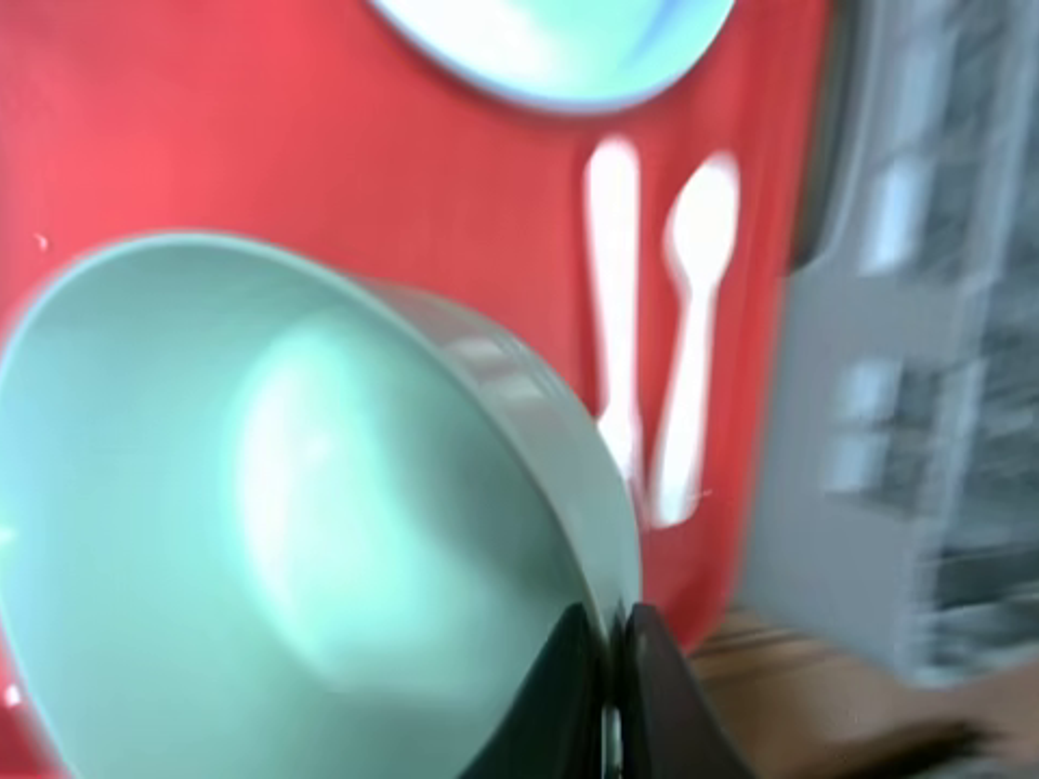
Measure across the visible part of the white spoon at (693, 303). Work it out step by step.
Actual size ≈ 16.3 cm
Edge pixels: (669, 523), (710, 155)
Apparent size = √((710 - 669)² + (523 - 155)²) = 370 px
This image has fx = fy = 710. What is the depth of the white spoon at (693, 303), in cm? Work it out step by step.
Depth = focal length × actual size / apparent size = 710 × 16.3 / 370 = 31.3 cm
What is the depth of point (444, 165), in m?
0.245
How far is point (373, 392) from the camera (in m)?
0.138
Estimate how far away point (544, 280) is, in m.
0.271
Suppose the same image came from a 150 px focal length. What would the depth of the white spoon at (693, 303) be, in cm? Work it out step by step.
Depth = focal length × actual size / apparent size = 150 × 16.3 / 370 = 6.6 cm
